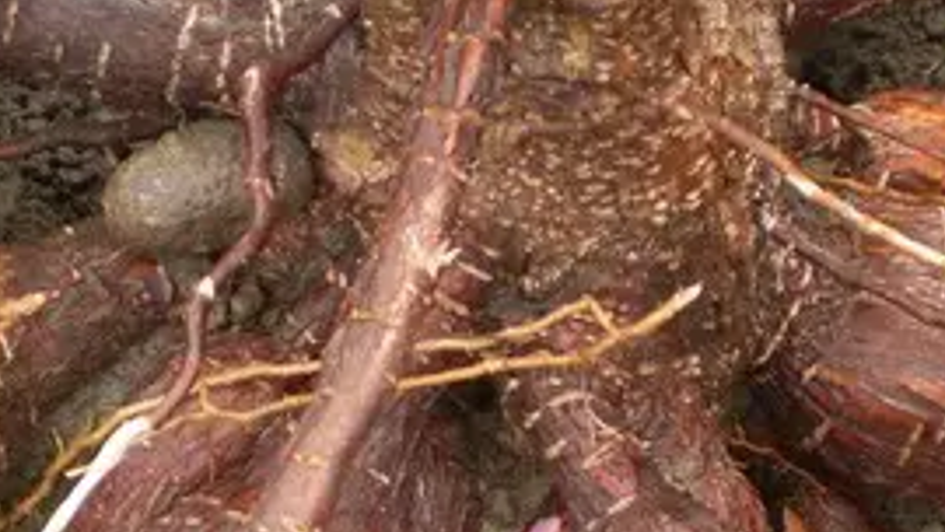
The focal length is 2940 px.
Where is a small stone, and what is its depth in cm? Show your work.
Position in the image: (197, 187)
Endpoints: (103, 218), (309, 155)
Size in pixels = √((309 − 103)² + (218 − 155)²) = 215 px
Actual size ≈ 5.0 cm
Distance from the camera = focal length × actual size / size in pixels = 2940 × 5.0 / 215 = 68.4 cm
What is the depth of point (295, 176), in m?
0.686
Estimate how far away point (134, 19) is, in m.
0.672
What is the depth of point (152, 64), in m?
0.674
